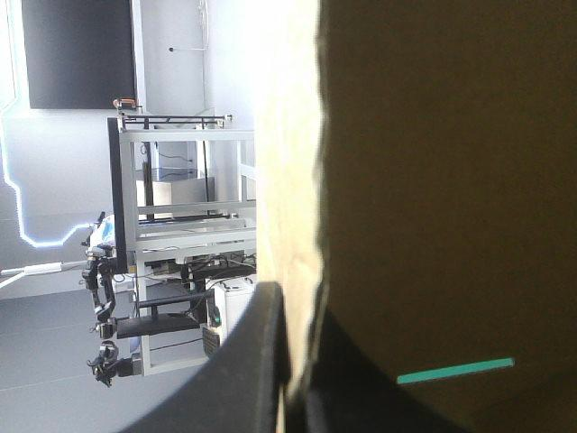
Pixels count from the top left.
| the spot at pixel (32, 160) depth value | 14 feet. |
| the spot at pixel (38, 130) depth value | 14 feet. |
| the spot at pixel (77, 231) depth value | 15 feet. |
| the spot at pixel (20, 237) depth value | 14 feet. |
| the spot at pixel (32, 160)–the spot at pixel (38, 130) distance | 1 foot. |
